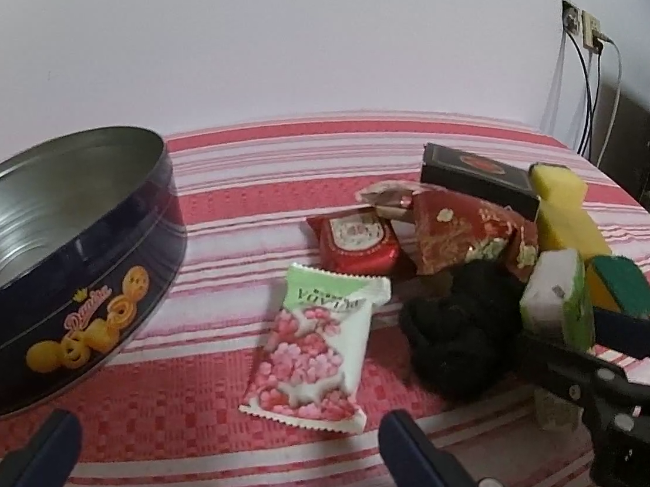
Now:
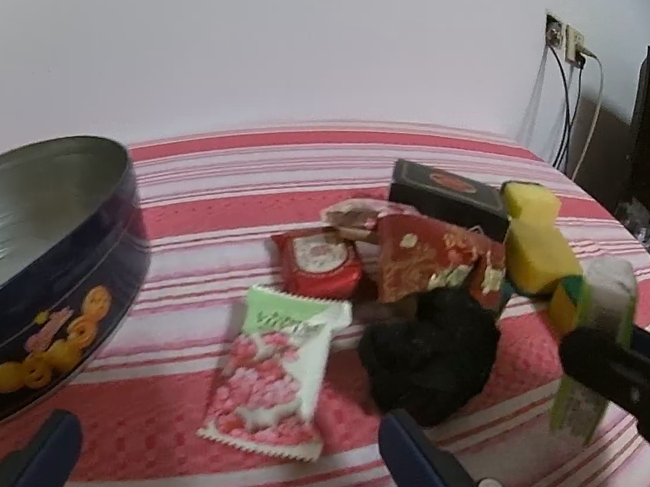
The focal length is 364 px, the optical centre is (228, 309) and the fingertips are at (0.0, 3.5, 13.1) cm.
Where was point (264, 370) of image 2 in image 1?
[307, 344]
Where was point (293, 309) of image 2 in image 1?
[333, 286]
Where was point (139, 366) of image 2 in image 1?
[178, 345]
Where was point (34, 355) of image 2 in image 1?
[72, 334]
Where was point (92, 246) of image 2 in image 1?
[127, 230]
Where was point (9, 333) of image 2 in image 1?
[46, 312]
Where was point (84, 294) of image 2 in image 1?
[124, 273]
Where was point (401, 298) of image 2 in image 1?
[440, 270]
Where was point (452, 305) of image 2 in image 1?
[487, 281]
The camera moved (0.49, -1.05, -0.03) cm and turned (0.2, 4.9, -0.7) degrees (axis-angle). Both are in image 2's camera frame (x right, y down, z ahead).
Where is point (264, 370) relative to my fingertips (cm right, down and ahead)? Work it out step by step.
Same point in image 1: (307, 344)
Lens distortion: small
Without the rotation = (307, 344) rotated by (-0.2, -4.9, 0.7) degrees = (275, 346)
Disparity in y = 346 - 370 = -24 px
Pixels from centre = 346 - 309 = 37 px
Depth = (focal length * move down - pixels from centre * move ahead) / disparity = (364 * (-1.05) - 37 * (-0.03)) / (-24) = (-382.2 - (-1.11)) / (-24) = -381.09 / (-24) = 15.9 cm
Right of the camera = (x - centre x) * depth / focal length = (264 - 228) * 15.9 / 364 = 1.6 cm
Down from the camera = (y - centre y) * depth / focal length = (370 - 309) * 15.9 / 364 = 2.7 cm
Offset = (right, down, depth) - fingertips = (1.6, 2.7, 15.9) - (0.0, 3.5, 13.1) = (1.6, -0.8, 2.8) cm
Would the fingertips close on that exact spot? no
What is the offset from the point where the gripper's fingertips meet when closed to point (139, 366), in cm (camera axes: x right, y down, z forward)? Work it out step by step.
Same point in image 1: (178, 345)
Lens distortion: too large to triangulate
Estimated depth: about 18.2 cm
Right of the camera: about -4.6 cm
Down from the camera: about 2.9 cm
Offset = (right, down, depth) - fingertips = (-4.6, 2.9, 18.2) - (0.0, 3.5, 13.1) = (-4.6, -0.6, 5.1) cm
Would the fingertips close on that exact spot? no
